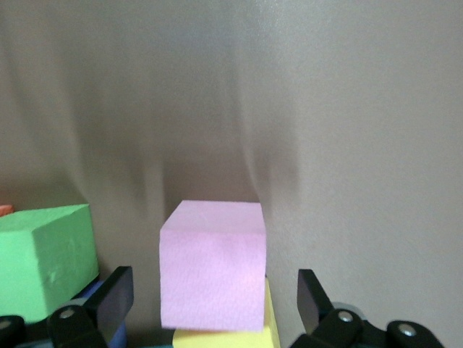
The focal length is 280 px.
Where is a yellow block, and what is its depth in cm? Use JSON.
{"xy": [232, 337], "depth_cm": 16.4}
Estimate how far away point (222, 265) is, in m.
0.151
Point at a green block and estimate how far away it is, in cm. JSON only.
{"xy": [48, 262], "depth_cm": 17.3}
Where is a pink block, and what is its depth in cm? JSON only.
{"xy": [213, 241], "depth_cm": 15.0}
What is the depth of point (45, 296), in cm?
16.8
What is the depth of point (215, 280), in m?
0.153
